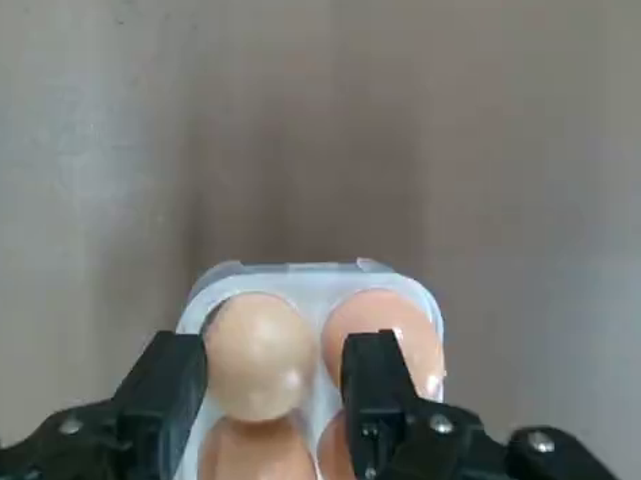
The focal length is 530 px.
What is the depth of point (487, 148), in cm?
23.7
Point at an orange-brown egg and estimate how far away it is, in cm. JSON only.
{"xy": [261, 346], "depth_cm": 16.9}
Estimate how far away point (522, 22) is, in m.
0.237
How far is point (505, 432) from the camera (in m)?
0.250
